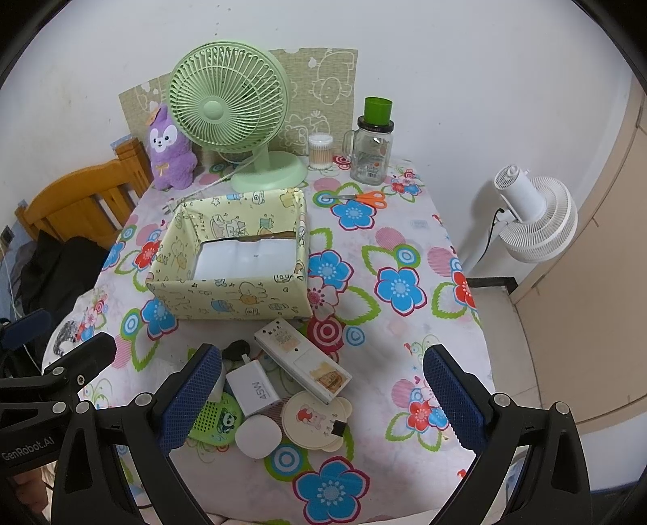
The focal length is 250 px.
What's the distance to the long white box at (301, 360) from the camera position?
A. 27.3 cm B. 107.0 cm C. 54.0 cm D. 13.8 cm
A.
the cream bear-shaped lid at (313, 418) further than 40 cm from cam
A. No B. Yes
A.
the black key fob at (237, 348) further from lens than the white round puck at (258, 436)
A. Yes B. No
A.
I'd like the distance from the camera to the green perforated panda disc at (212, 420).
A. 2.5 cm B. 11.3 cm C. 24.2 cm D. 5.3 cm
C.
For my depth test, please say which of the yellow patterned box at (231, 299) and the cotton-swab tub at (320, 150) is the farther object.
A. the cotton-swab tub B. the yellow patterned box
A.
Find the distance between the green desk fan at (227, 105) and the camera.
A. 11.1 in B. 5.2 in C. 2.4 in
A.
